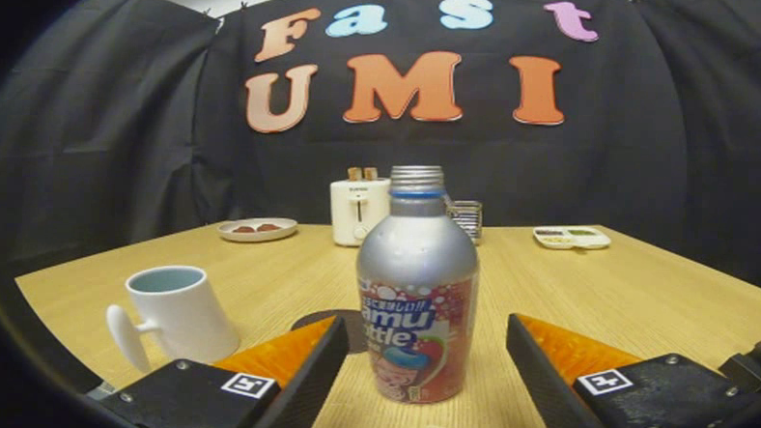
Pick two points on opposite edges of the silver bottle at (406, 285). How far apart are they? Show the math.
Real size ~ 6.1 cm
Edges: (358, 285), (476, 285)
Size in the image = 476 - 358 = 118 px
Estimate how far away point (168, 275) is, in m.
0.232
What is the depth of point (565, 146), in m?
0.850
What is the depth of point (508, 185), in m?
0.888
